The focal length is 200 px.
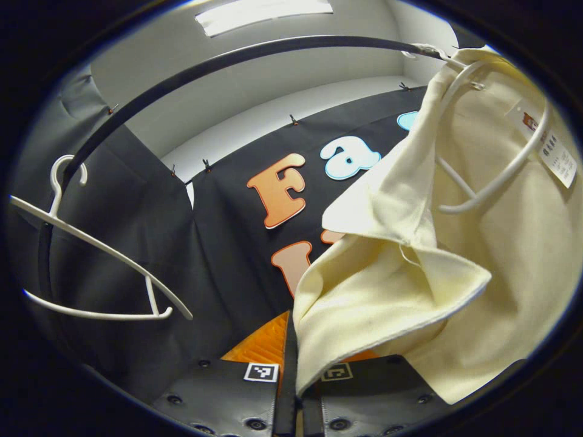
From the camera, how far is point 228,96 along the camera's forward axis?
5.532 ft

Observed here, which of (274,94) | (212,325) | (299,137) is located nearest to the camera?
(212,325)

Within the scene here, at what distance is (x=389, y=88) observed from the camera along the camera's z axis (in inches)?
73.46

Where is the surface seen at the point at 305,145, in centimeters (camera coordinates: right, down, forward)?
(6.8, -41.1, 90.6)

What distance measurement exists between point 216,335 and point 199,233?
53.9 centimetres

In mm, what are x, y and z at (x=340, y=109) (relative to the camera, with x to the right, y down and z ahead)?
(286, -748, 973)

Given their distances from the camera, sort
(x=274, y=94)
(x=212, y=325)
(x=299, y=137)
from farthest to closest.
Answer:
(x=274, y=94) > (x=299, y=137) > (x=212, y=325)

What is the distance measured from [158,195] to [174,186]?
0.179 m

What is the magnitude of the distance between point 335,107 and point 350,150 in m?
0.480

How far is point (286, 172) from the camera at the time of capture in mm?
856

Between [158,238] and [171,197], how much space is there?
0.947ft

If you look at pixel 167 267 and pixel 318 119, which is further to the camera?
pixel 318 119

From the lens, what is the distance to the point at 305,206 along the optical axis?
74.0cm

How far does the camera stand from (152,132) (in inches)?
59.47

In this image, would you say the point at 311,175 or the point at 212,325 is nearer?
the point at 212,325

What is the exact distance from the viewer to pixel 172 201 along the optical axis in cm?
79.9

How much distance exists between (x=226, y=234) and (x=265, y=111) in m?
1.889

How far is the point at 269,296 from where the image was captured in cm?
66.2

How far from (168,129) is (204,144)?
1.704 feet

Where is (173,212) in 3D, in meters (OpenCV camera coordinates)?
(-0.544, -0.034, 0.781)

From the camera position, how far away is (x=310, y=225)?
69.2 centimetres

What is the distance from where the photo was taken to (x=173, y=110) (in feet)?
4.735

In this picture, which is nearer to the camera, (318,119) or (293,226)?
(293,226)
